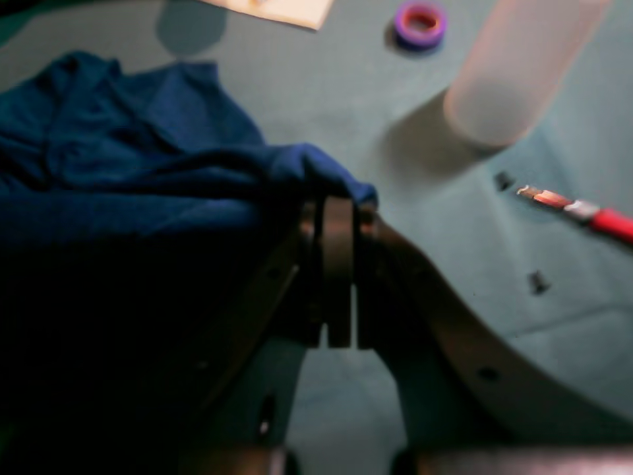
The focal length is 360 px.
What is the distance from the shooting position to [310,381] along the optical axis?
24.1cm

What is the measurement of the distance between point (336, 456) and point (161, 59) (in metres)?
0.370

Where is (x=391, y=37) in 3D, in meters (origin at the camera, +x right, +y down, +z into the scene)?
(0.078, -0.205, 0.365)

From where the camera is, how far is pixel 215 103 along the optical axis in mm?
307

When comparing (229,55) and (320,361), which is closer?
(320,361)

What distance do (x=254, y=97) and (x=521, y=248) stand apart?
0.263 metres

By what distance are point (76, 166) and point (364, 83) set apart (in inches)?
9.64

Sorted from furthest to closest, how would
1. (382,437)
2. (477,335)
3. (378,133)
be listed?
1. (378,133)
2. (382,437)
3. (477,335)

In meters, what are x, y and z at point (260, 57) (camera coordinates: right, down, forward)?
(-0.054, -0.175, 0.356)

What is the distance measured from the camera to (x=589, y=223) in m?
0.270

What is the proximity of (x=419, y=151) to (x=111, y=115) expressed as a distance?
24.9cm

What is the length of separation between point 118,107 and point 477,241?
0.301 m

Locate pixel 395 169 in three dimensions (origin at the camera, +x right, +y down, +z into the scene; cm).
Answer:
(6.8, -5.8, 30.1)

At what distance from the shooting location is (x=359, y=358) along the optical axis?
245 mm

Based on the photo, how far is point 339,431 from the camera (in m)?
0.229

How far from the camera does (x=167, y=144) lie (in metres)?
0.281

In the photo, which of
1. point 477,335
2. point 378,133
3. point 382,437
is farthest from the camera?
point 378,133

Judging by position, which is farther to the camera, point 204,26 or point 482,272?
point 204,26

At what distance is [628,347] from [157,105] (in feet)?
1.285

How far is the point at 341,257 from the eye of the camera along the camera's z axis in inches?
3.86

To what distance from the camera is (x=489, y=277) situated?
0.260 metres

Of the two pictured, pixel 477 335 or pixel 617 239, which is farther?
pixel 617 239

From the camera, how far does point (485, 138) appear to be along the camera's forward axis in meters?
0.296
